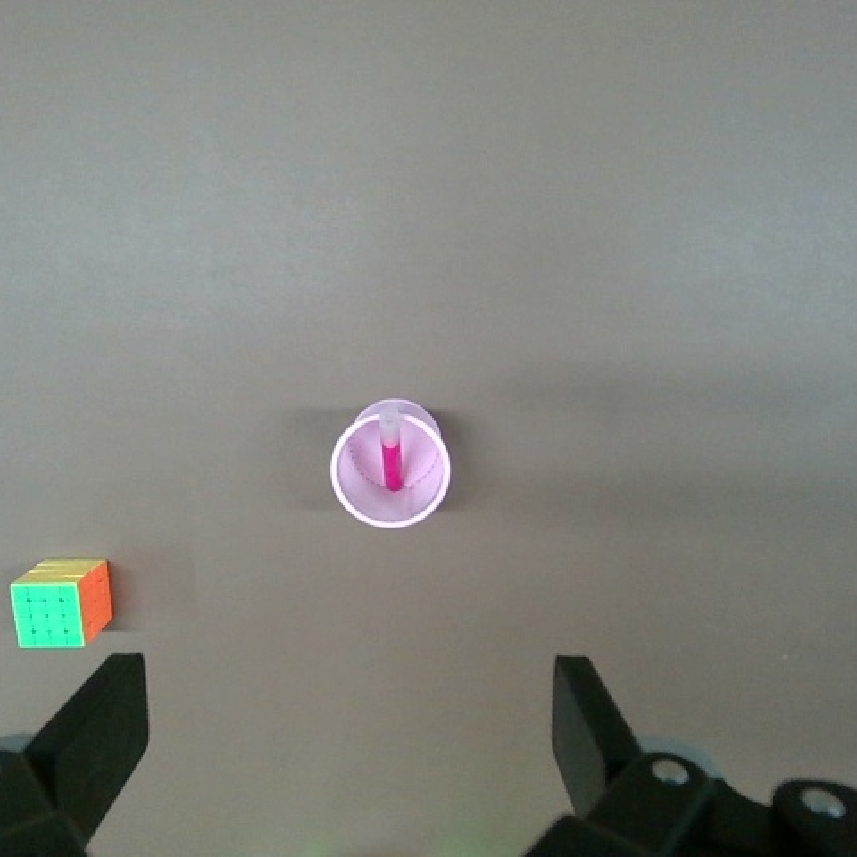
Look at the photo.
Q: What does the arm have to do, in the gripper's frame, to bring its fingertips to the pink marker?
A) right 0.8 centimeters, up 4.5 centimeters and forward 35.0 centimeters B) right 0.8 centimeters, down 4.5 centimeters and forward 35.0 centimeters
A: A) right 0.8 centimeters, up 4.5 centimeters and forward 35.0 centimeters
